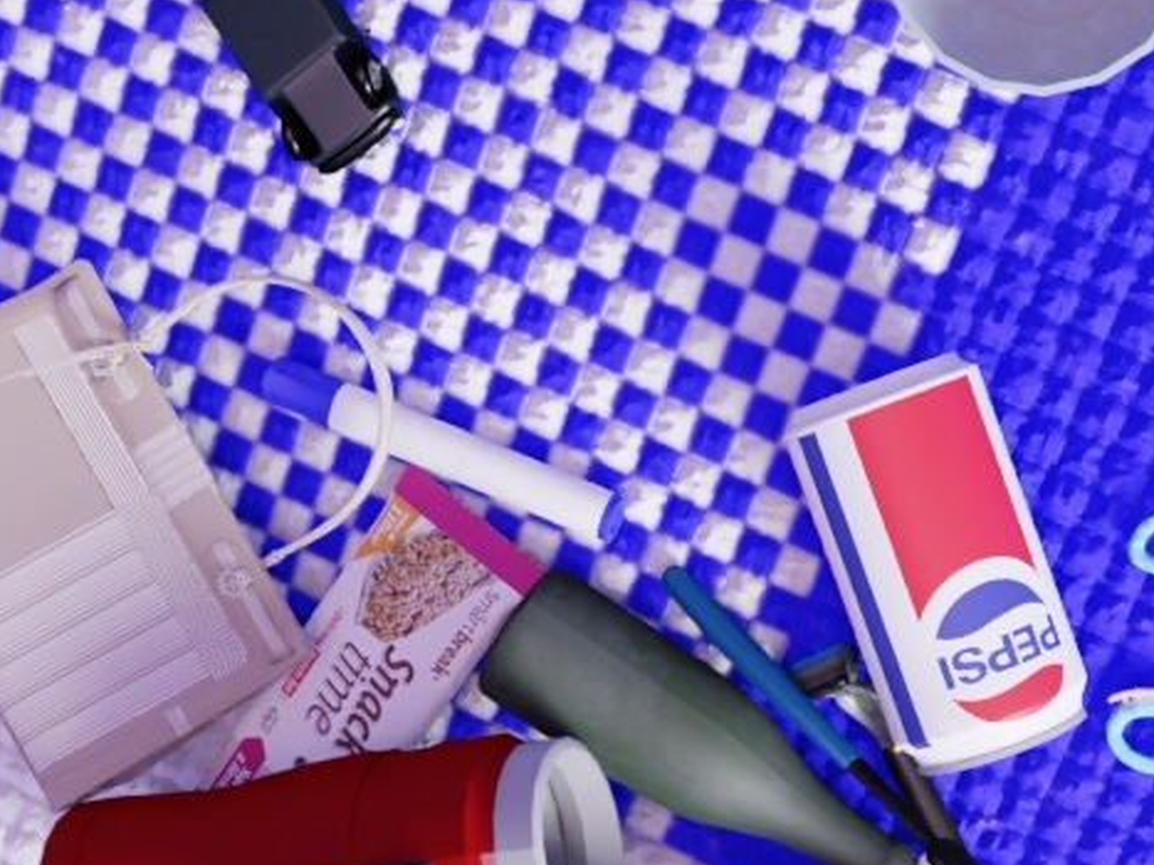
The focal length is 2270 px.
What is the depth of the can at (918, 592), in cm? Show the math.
Edge pixels: (876, 379), (1008, 756)
Actual size: about 13.8 cm
Apparent size = sqrt((1008 - 876)^2 + (756 - 379)^2) = 399 px
Distance from the camera = focal length * actual size / apparent size = 2270 * 13.8 / 399 = 78.5 cm
